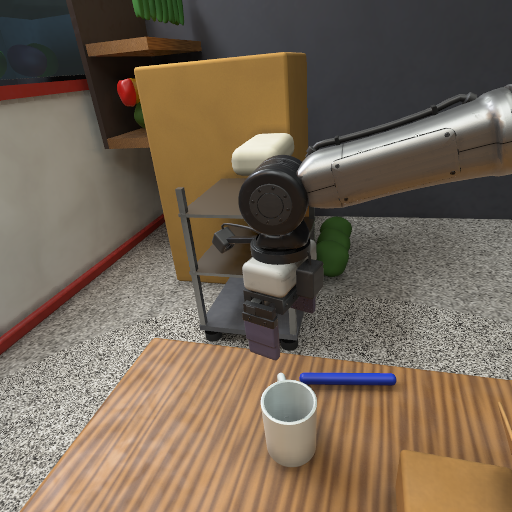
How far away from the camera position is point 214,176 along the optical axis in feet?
7.155

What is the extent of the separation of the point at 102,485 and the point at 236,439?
0.585 feet

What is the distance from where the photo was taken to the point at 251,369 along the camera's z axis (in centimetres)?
63.7

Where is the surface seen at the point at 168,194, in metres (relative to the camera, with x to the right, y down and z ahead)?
(-0.544, -0.382, 2.318)

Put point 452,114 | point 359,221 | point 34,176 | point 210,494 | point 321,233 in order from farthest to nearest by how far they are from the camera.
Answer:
point 359,221
point 321,233
point 34,176
point 210,494
point 452,114

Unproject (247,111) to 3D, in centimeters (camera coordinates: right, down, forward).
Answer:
(-4.5, -76.0, 196.2)

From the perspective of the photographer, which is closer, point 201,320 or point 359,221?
point 201,320

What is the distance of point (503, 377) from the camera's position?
5.354ft

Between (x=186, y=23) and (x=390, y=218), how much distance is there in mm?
2372

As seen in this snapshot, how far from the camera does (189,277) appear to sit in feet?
8.455

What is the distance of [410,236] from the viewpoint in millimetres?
2956

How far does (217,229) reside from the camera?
2.341 meters

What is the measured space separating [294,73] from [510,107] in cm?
190.8

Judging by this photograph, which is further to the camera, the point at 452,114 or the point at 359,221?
the point at 359,221

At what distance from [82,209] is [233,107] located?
55.56 inches

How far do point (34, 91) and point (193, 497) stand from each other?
2520 millimetres

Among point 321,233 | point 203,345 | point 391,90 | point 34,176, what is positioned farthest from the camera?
point 391,90

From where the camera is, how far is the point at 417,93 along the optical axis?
9.338 feet

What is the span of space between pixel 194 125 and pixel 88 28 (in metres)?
1.177

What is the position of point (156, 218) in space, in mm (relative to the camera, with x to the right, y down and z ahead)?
(-958, -361, 3590)

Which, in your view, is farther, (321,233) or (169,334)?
(321,233)

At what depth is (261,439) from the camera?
51.6 centimetres

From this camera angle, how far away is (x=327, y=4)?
107.79 inches
